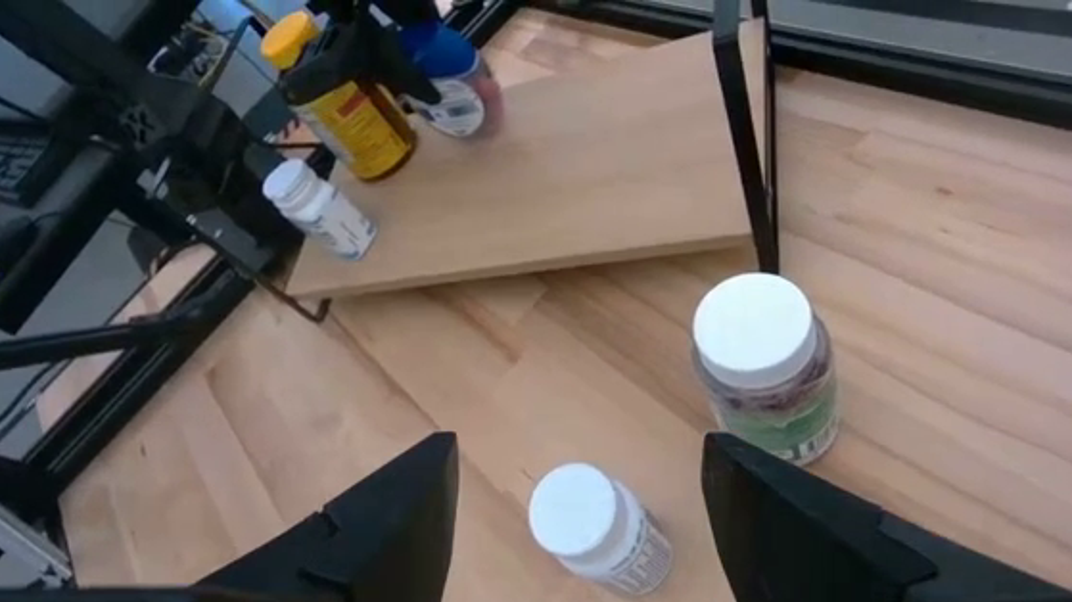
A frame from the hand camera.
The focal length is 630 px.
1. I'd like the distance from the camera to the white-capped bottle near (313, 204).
48.2 cm
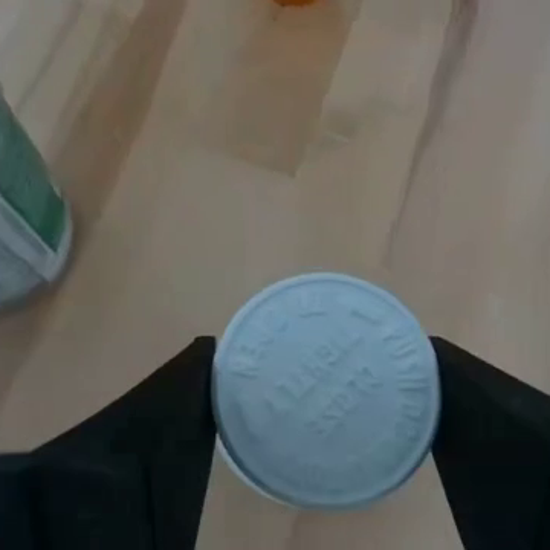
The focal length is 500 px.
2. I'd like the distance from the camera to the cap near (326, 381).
9.2 cm
